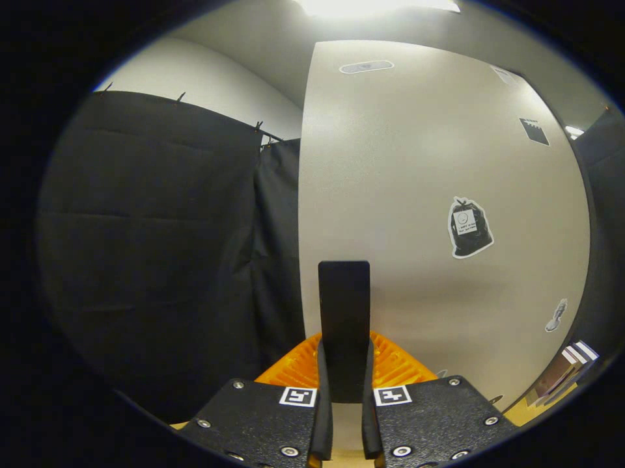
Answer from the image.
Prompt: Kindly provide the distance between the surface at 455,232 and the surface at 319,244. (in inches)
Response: 5.0 inches

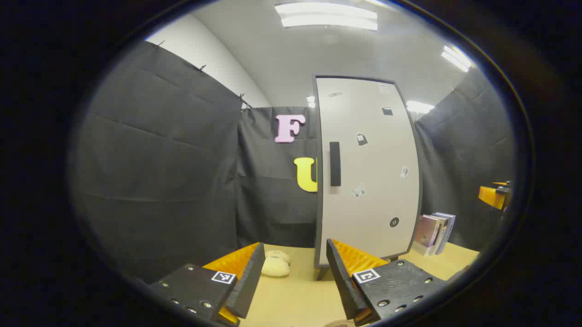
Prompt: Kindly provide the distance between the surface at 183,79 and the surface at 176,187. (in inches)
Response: 33.2 inches

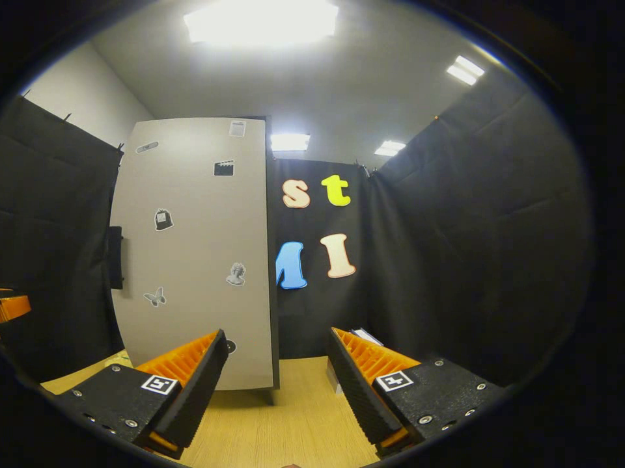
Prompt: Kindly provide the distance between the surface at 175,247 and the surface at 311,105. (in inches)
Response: 99.1 inches

